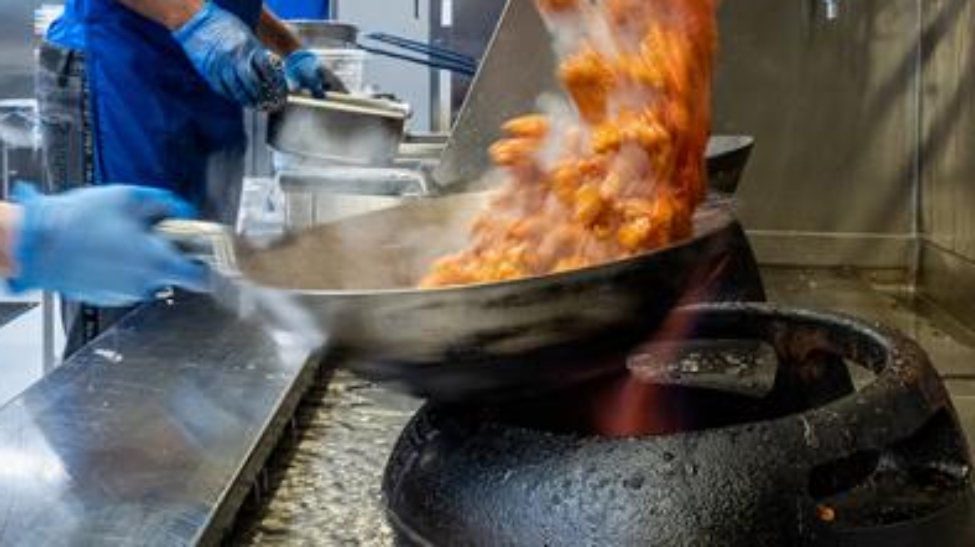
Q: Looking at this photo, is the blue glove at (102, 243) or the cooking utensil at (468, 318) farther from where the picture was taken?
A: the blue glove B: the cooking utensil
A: A
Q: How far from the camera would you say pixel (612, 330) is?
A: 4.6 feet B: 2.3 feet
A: A
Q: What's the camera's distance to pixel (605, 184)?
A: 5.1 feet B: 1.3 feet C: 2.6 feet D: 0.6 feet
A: A
